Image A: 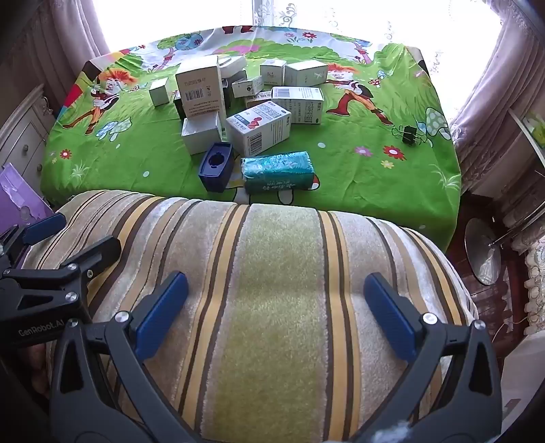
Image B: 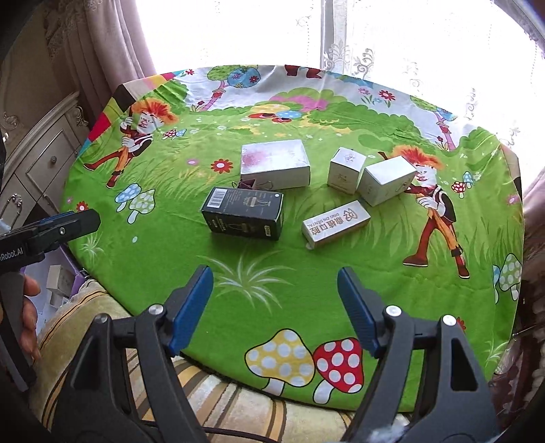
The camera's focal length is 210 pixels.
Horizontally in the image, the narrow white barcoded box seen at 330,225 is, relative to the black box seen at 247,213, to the right.
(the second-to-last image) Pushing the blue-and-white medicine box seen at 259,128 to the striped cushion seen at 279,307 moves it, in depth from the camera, closer
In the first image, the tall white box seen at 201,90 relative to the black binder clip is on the left.
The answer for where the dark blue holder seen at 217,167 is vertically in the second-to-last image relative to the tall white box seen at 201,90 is down.
